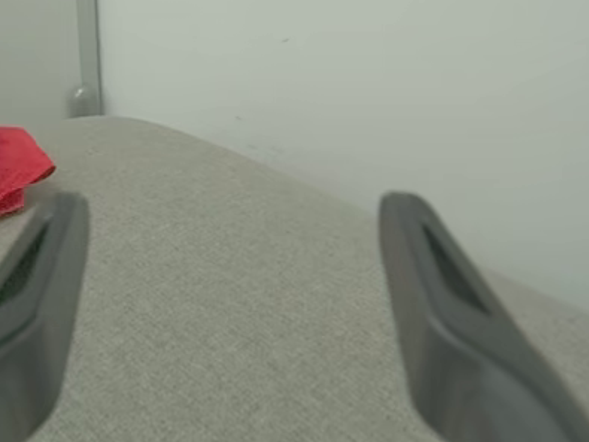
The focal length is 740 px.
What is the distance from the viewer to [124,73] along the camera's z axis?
96.9 centimetres

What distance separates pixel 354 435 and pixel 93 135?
15.47 inches

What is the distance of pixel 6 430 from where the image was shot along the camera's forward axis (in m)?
0.077

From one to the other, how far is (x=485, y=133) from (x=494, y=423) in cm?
60.2

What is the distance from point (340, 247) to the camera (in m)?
0.497

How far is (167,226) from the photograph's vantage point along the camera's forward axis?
486 millimetres

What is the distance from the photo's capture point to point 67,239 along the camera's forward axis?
96 mm

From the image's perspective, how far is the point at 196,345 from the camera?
37.9cm

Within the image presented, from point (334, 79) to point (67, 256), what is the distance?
0.665m

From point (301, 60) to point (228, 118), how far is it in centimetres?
14.3

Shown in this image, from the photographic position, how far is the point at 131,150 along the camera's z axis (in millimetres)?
599

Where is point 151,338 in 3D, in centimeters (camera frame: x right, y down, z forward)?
(-7.6, 6.1, 37.9)

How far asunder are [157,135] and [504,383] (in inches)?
23.45

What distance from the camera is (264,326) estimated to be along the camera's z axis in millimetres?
400

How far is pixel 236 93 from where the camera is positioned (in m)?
0.839

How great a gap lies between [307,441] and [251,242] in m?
0.173

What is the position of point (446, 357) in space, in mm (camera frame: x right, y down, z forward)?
(17, 15, 84)

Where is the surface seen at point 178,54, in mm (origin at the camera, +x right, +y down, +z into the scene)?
(-147, -208, 885)
